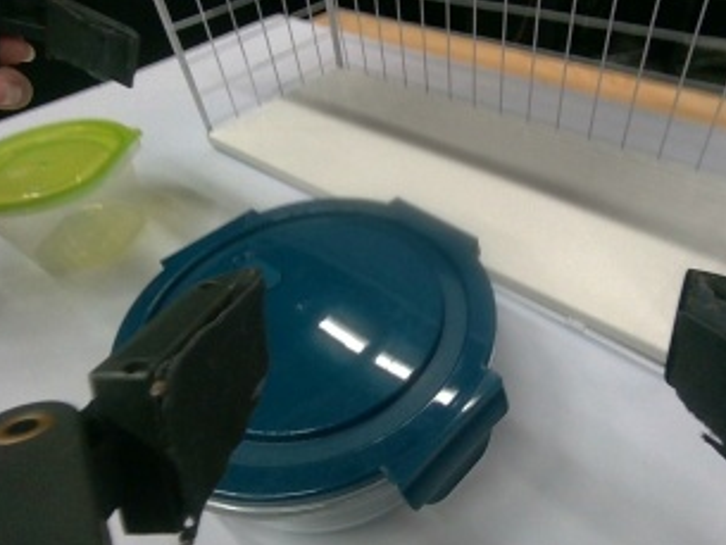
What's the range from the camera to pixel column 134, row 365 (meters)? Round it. 0.07
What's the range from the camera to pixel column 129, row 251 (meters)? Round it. 0.36
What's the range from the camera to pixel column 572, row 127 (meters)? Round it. 0.39
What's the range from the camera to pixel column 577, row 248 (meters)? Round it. 0.28
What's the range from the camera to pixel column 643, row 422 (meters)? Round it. 0.22
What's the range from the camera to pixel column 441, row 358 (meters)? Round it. 0.18
